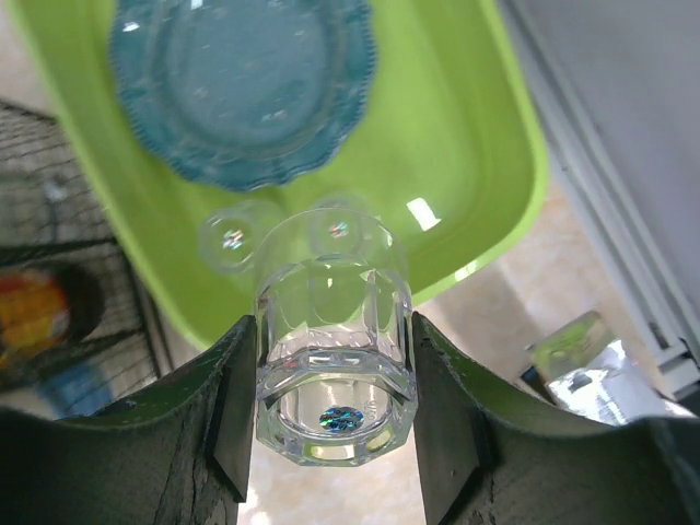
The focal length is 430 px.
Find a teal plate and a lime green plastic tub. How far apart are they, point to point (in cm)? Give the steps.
Teal plate: pixel (244, 92), depth ≈ 33.4 cm
Lime green plastic tub: pixel (443, 159), depth ≈ 34.8 cm
Gap in the image plane ≈ 16.6 cm
Depth gap = 34.8 − 33.4 = 1.4 cm
Straight-line distance = √(gap in the image plane² + depth gap²) = √(16.6² + 1.4²) = 16.7 cm
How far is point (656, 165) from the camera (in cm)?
33.5
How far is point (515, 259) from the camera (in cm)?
36.2
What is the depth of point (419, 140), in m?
0.35
